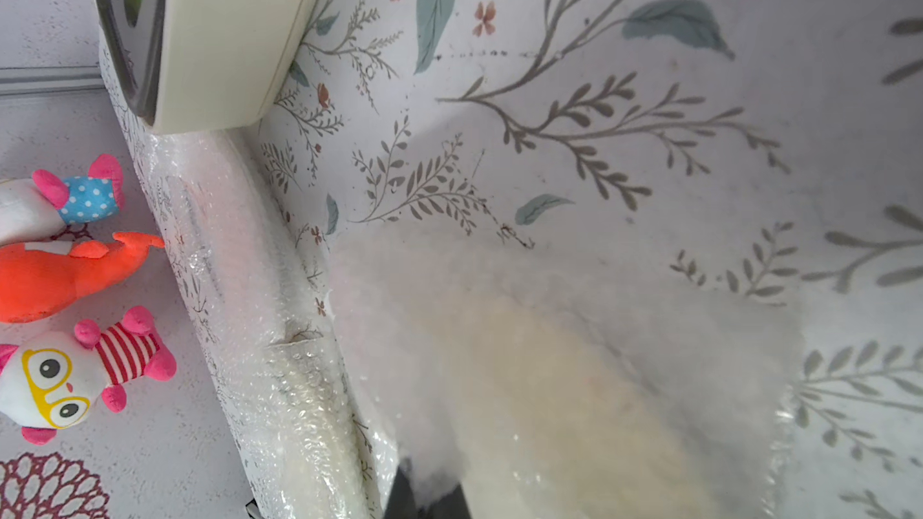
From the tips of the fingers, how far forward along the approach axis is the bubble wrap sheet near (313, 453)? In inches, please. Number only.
5.6
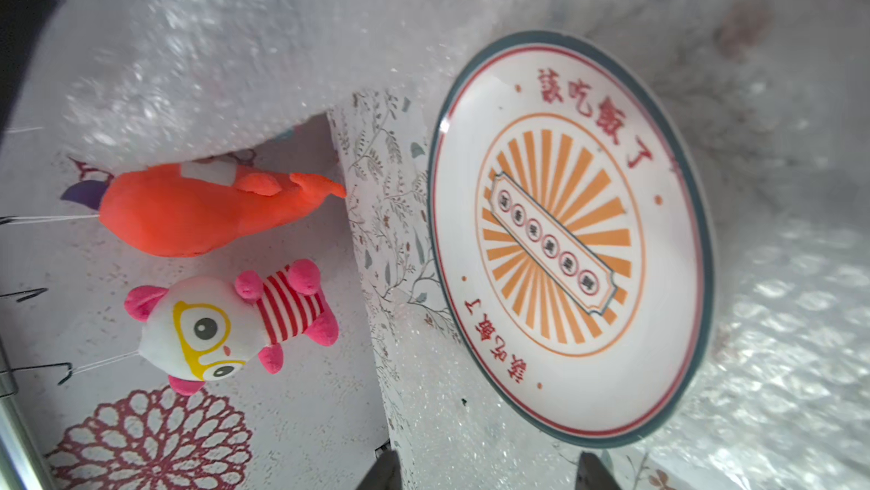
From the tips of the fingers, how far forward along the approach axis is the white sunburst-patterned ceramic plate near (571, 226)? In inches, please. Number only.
3.9
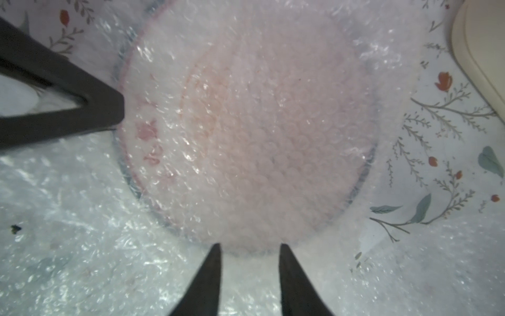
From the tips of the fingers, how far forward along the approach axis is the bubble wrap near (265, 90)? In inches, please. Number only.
3.1
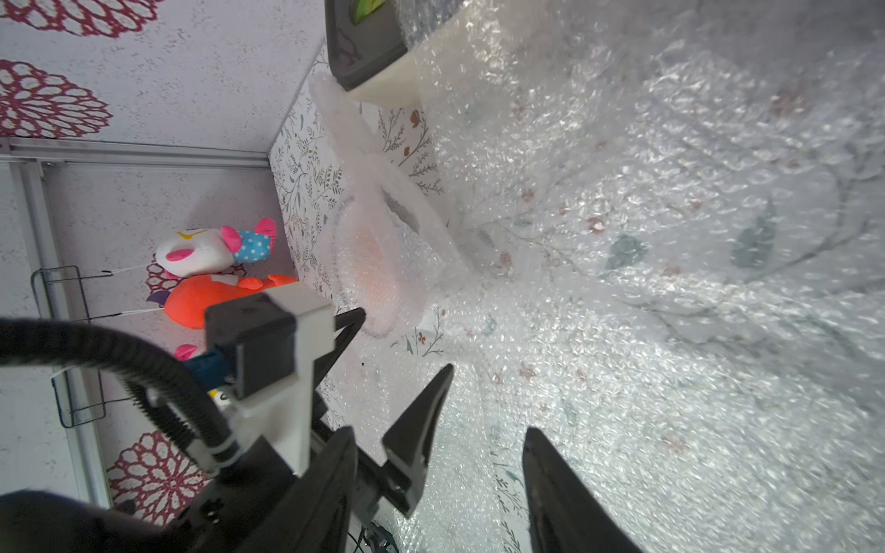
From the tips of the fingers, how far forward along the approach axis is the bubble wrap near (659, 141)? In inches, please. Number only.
5.0
